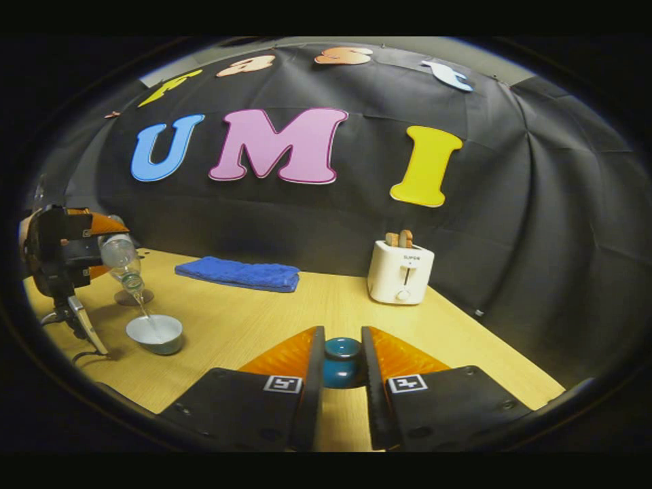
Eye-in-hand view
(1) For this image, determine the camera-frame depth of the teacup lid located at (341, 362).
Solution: roughly 0.111 m
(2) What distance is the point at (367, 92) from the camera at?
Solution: roughly 0.536 m
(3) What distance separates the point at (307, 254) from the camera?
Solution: roughly 0.680 m
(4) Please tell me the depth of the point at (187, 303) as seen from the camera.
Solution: roughly 0.364 m
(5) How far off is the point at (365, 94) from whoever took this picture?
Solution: roughly 0.538 m
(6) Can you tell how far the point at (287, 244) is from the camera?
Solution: roughly 0.669 m
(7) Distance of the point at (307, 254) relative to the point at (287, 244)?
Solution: roughly 0.071 m
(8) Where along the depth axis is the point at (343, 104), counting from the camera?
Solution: roughly 0.553 m
